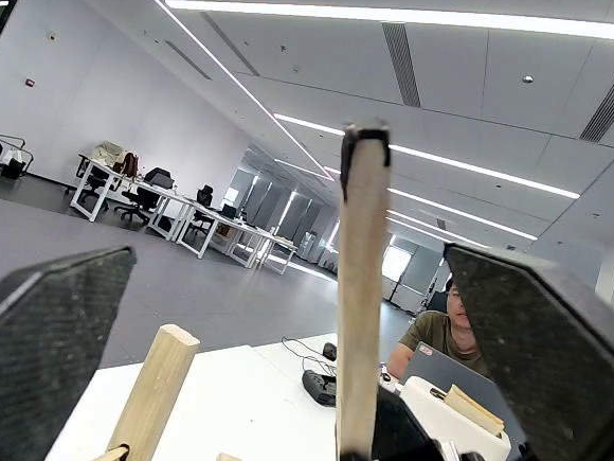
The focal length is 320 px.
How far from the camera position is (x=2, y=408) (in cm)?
4.8

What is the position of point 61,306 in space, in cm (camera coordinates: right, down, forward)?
(-4.8, 1.5, 6.3)

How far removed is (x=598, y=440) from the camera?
4.4 centimetres

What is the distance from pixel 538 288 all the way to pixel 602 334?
0.038ft

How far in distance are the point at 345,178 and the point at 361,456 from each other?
86 mm

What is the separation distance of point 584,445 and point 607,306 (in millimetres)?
24

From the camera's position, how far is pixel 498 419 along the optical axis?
0.723m

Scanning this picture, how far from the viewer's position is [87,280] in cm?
7.3

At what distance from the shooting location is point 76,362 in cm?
6.8

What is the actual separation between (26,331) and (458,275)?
0.093 m

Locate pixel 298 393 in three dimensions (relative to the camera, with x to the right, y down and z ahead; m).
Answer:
(-0.021, 0.382, 0.733)

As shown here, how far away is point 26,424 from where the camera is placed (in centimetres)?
5.1

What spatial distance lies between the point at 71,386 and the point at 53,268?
0.082 ft

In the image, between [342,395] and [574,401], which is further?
[342,395]

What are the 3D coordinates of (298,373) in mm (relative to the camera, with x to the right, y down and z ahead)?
(-25, 388, 851)

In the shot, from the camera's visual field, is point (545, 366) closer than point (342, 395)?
Yes

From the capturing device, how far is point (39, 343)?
5.5cm

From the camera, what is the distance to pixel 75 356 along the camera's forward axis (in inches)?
2.65

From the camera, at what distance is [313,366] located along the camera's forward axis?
0.954 m

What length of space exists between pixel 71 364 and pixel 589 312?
0.321ft
